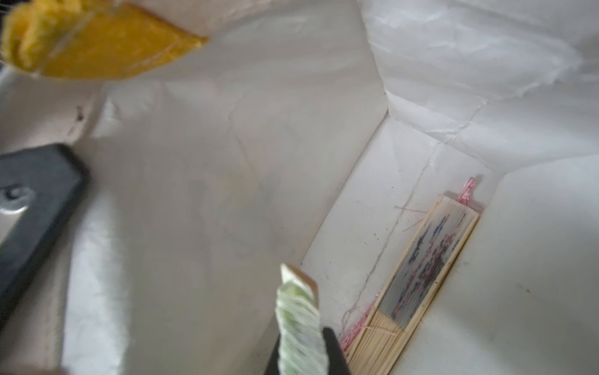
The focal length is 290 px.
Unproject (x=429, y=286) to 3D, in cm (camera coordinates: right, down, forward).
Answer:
(10.8, 7.6, 23.2)

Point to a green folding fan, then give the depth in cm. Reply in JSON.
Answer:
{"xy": [302, 332], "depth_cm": 8.8}

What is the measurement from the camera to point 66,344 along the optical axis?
0.104 m

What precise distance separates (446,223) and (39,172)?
0.253 metres

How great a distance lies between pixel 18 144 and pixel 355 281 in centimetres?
23.7

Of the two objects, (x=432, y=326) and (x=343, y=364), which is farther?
(x=432, y=326)

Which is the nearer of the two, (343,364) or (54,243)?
(343,364)

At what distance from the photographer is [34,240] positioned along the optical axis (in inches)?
3.85

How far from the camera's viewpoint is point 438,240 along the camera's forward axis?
0.235m

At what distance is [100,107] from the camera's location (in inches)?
4.06

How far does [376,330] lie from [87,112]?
0.800 feet

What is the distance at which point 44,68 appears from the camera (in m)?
0.078

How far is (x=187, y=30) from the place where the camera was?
0.087 metres

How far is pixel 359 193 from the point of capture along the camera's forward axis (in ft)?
0.872

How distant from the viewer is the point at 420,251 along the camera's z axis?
0.791ft

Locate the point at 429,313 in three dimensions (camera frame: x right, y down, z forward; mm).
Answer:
(106, 95, 228)

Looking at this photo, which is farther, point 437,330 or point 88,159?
point 437,330
